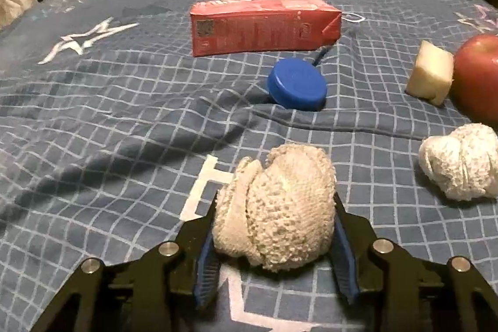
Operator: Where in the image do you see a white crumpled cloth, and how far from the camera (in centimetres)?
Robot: 467,168, 11.0 cm
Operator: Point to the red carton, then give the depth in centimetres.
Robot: 265,27, 21.2 cm
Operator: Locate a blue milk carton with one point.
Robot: Not in this picture
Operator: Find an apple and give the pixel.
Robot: 493,80
